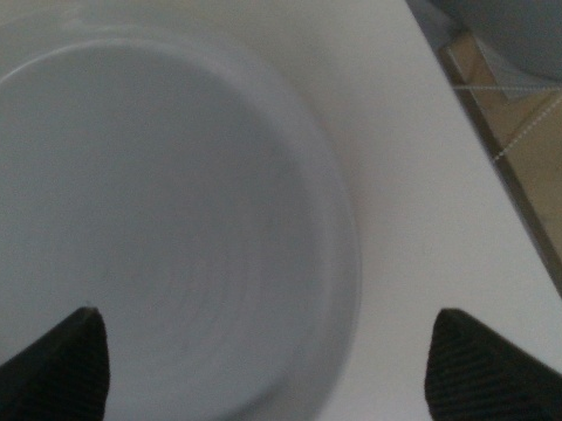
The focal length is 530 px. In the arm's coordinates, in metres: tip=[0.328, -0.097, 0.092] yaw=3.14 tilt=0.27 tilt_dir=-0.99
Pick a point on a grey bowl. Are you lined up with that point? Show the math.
Grey bowl: at (97, 222)
Spot straight below the gripper: (289, 259)
Offset right in the picture: about -0.078 m
Offset up in the picture: about 0.013 m
Picture right, in the arm's axes = (cos(yaw), sin(yaw)) = (cos(3.14), sin(3.14)) = (-1.000, 0.002)
Picture up, in the arm's axes = (-sin(yaw), cos(yaw)) = (-0.002, -1.000)
Move = offset right * picture right + offset up * picture up = -0.078 * (-1.000, 0.002) + 0.013 * (-0.002, -1.000) = (0.078, -0.013) m
New position = tip + move = (0.328, -0.097) + (0.078, -0.013) = (0.406, -0.110) m
Length of the move = sqrt(0.078^2 + (-0.013)^2) = 0.079 m
Lined up (within 0.02 m)? 0.079 >= 0.02, so no
